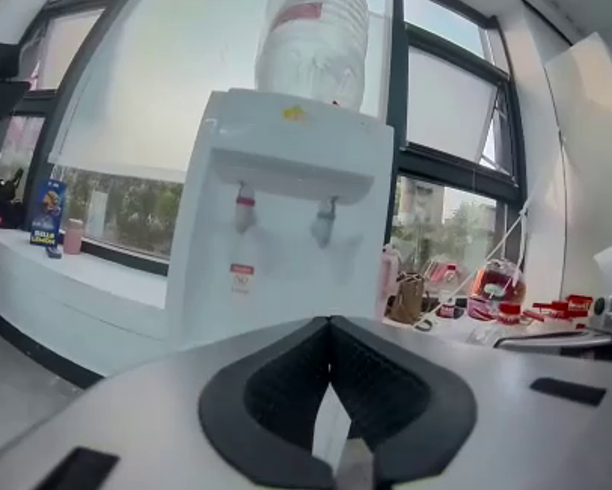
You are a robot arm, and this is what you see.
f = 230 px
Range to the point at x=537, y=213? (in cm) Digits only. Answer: 90.1
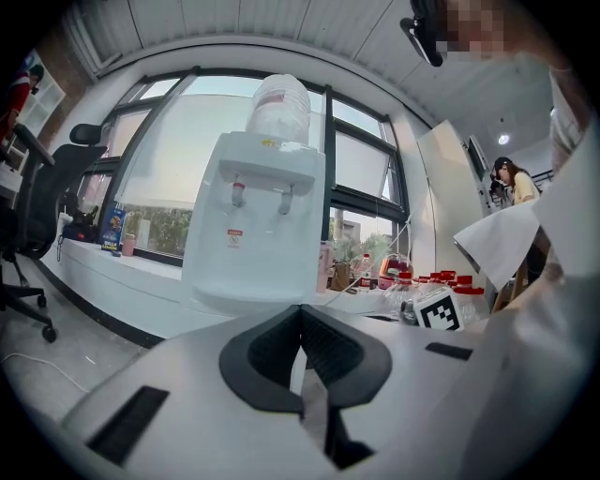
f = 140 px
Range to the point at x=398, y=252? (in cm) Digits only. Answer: 122.6
